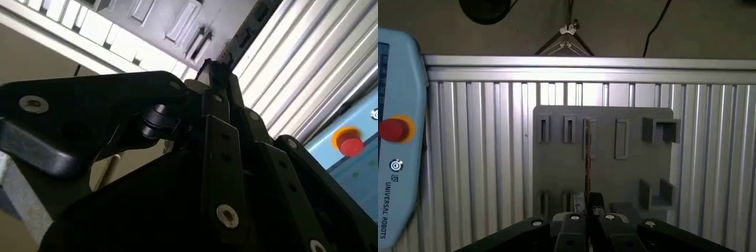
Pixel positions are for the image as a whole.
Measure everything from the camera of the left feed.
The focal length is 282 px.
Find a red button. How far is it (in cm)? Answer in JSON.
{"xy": [349, 142], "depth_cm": 34.0}
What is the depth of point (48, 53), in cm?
34.8
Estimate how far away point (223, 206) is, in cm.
6.5
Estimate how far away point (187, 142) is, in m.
0.101
